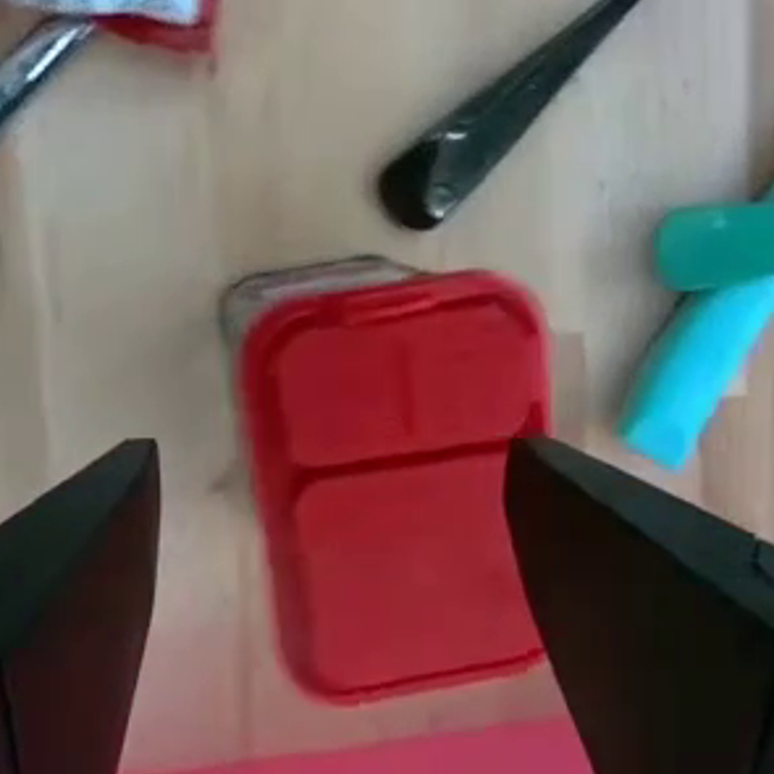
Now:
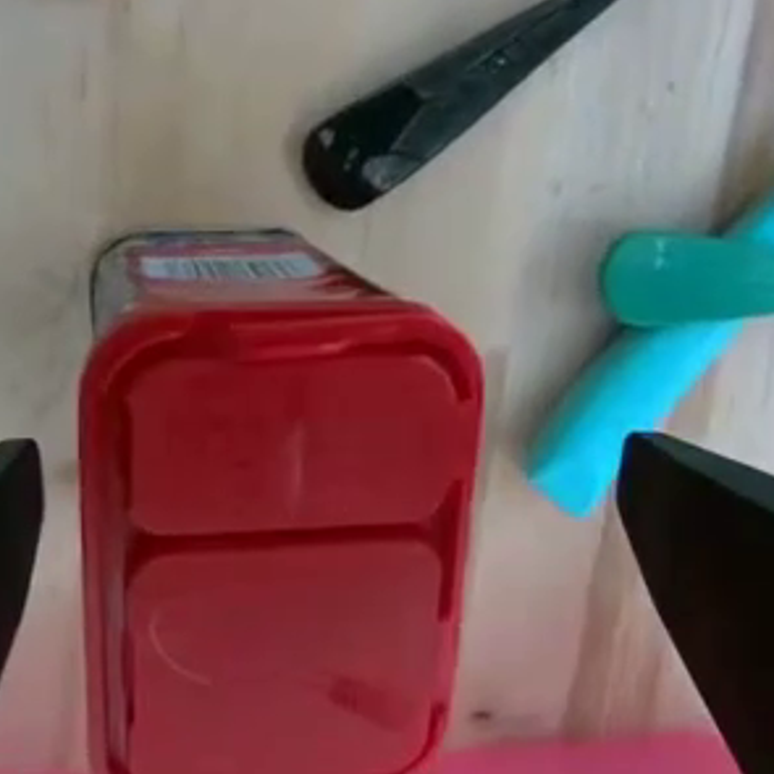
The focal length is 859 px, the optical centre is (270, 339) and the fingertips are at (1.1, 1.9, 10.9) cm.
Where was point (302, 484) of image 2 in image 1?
[413, 416]
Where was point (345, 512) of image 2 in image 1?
[450, 435]
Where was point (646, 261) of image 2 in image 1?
[693, 229]
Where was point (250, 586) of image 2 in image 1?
[386, 502]
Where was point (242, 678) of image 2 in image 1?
[391, 578]
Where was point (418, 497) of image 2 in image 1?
[506, 416]
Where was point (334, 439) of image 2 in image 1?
[433, 377]
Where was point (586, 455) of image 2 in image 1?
[670, 413]
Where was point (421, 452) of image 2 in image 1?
[501, 380]
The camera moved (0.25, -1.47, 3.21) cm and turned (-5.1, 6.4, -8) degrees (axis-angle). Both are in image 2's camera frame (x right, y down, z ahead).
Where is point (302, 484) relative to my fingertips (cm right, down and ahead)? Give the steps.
In image 1: (413, 416)
Lens distortion: small
Without the rotation = (413, 416) rotated by (5.1, -6.4, 8) degrees = (309, 351)
Disparity in y = 351 − 484 = -133 px
Pixels from centre = 351 − 339 = 12 px
Depth = (focal length × move down − pixels from centre × move ahead) / disparity = (859 × (-1.47) − 12 × 3.21) / (-133) = (-1262.73 − 38.52) / (-133) = -1301.25 / (-133) = 9.8 cm
Right of the camera = (x − centre x) × depth / focal length = (302 − 270) × 9.8 / 859 = 0.4 cm
Down from the camera = (y − centre y) × depth / focal length = (484 − 339) × 9.8 / 859 = 1.7 cm
Offset = (right, down, depth) − fingertips = (0.4, 1.7, 9.8) − (1.1, 1.9, 10.9) = (-0.7, -0.2, -1.1) cm
Would the fingertips close on that exact spot? yes
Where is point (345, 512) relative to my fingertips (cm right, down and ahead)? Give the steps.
In image 1: (450, 435)
Lens distortion: small
Without the rotation = (450, 435) rotated by (5.1, -6.4, 8) degrees = (342, 374)
Disparity in y = 374 − 512 = -138 px
Pixels from centre = 374 − 339 = 35 px
Depth = (focal length × move down − pixels from centre × move ahead) / disparity = (859 × (-1.47) − 35 × 3.21) / (-138) = (-1262.73 − 112.35) / (-138) = -1375.08 / (-138) = 10.0 cm
Right of the camera = (x − centre x) × depth / focal length = (345 − 270) × 10.0 / 859 = 0.9 cm
Down from the camera = (y − centre y) × depth / focal length = (512 − 339) × 10.0 / 859 = 2.0 cm
Offset = (right, down, depth) − fingertips = (0.9, 2.0, 10.0) − (1.1, 1.9, 10.9) = (-0.2, 0.1, -0.9) cm
Would the fingertips close on that exact spot? yes
